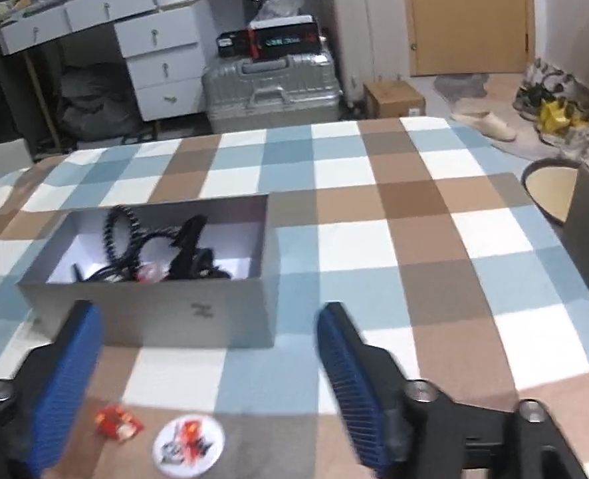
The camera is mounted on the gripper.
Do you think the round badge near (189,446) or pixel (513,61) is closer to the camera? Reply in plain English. Looks like the round badge near (189,446).
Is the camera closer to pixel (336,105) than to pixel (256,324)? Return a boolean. False
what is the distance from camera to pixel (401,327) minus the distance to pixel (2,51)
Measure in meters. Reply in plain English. -1.13 meters.
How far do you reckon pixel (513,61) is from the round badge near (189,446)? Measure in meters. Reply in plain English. About 2.42 meters.
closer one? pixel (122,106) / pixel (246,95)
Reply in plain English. Should be pixel (246,95).
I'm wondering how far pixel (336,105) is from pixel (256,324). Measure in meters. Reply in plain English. Best guess: 1.25 meters.
